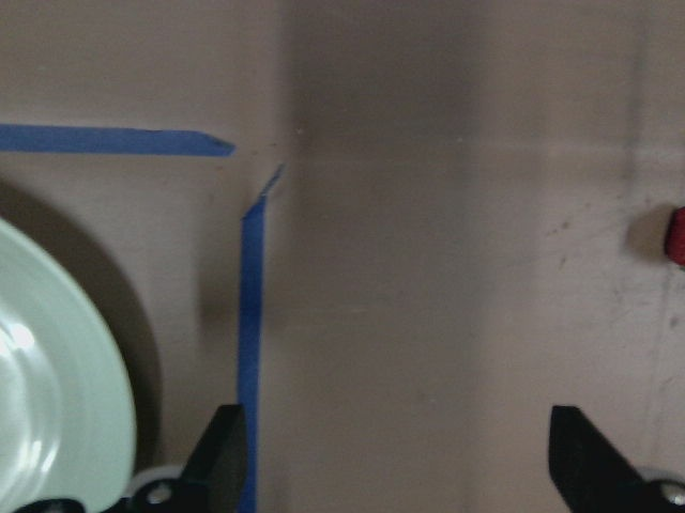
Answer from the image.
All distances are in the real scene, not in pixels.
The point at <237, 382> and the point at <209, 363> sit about 0.6 inches from each other.
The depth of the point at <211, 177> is 7.7 inches.
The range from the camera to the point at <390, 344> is 8.9 inches.
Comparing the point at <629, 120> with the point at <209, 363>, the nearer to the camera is the point at <209, 363>.
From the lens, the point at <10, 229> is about 6.7 inches away.
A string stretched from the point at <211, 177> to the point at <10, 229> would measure 2.8 inches.
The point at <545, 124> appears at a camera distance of 9.5 inches.
